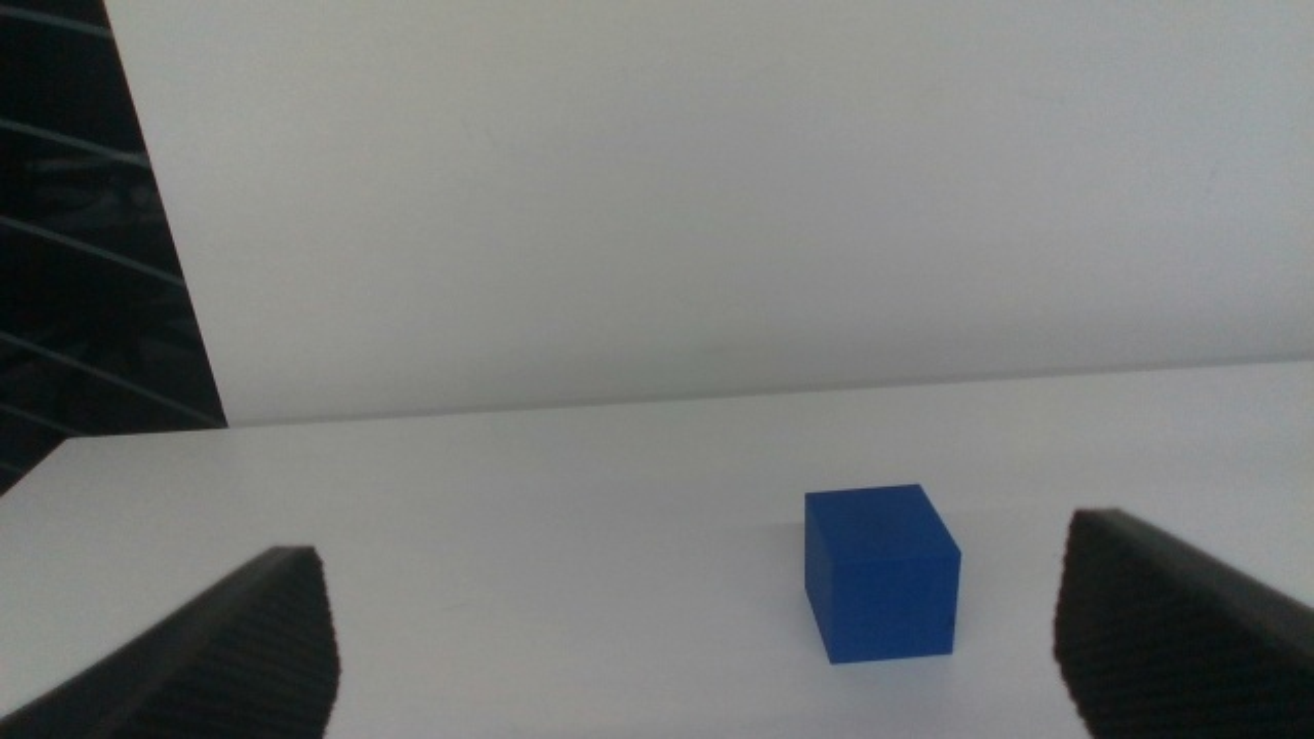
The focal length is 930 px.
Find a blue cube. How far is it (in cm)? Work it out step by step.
Position in the image: (879, 571)
Endpoints: (876, 489), (889, 657)
Apparent size = sqrt((889 - 876)^2 + (657 - 489)^2) = 169 px
True size ≈ 6.8 cm
Distance = focal length * true size / apparent size = 930 * 6.8 / 169 = 37.4 cm
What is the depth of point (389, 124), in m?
0.56
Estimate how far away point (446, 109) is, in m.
0.56
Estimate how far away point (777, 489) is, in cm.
49.6
